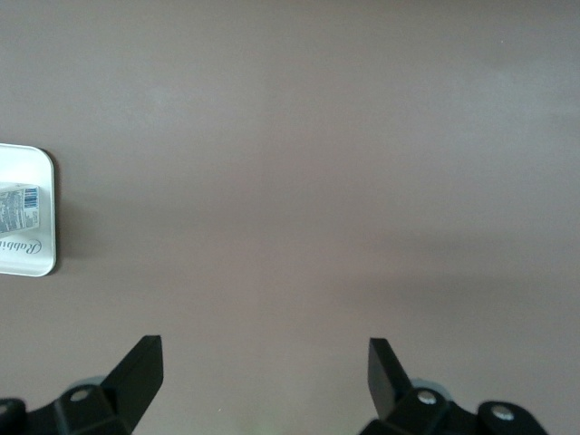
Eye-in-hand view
What's the length of the vector from the milk at (19,207) to the spot at pixel (210,344)? Give it in meters.
0.386
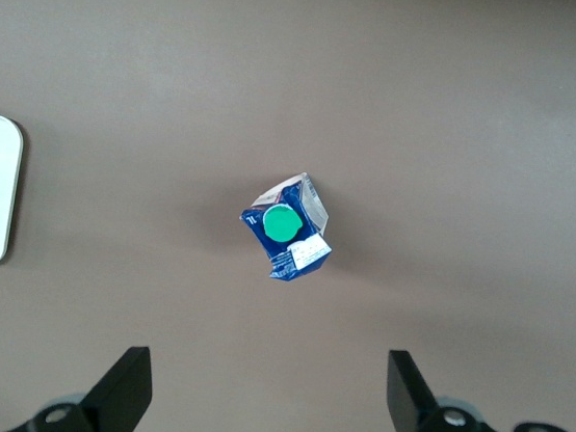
What's the length of the vector from the milk at (285,228) to the spot at pixel (123,131)? Give it in meters.
0.324
